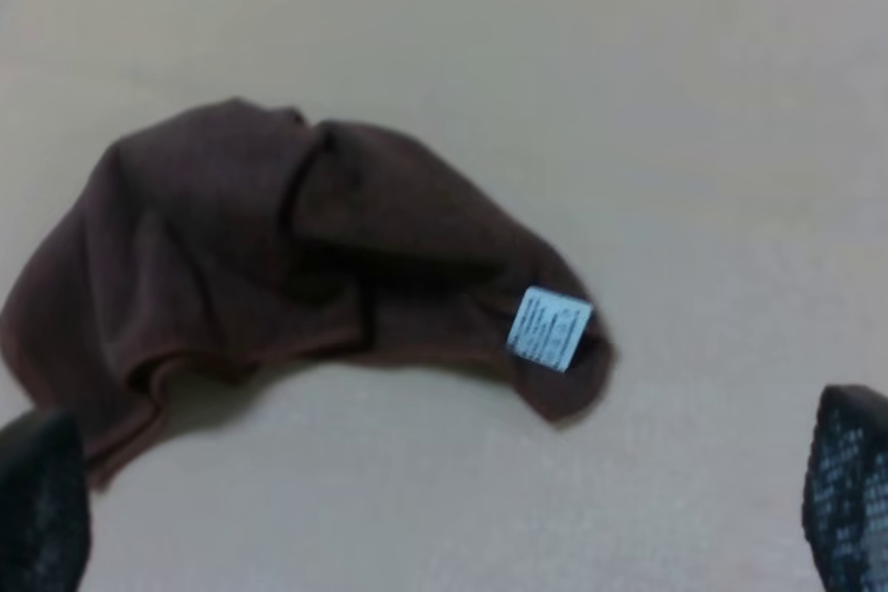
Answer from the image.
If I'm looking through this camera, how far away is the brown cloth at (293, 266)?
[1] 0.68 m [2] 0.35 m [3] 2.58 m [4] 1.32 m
2
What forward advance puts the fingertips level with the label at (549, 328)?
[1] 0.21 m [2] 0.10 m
1
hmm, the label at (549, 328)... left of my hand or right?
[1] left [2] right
2
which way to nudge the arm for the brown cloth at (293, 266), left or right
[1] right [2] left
2
